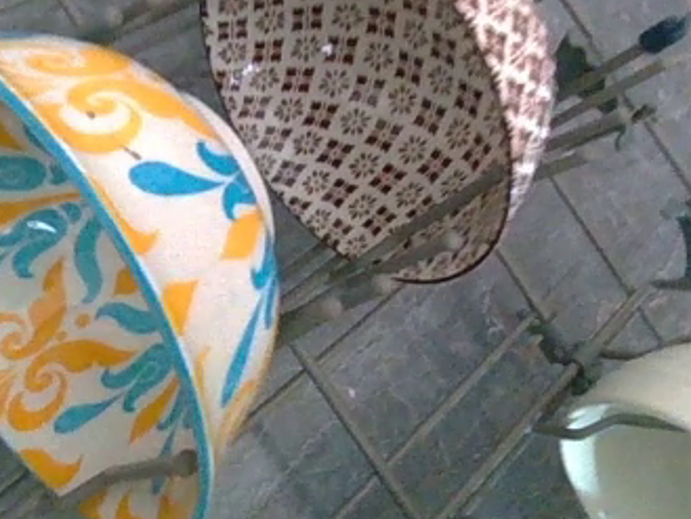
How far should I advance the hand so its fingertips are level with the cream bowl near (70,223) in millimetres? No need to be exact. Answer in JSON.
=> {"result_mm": 120}
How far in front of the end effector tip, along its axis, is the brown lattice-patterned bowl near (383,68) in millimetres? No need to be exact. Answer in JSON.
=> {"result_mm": 191}
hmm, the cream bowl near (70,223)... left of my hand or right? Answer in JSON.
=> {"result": "left"}
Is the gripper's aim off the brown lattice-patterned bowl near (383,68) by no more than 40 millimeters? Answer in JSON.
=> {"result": true}
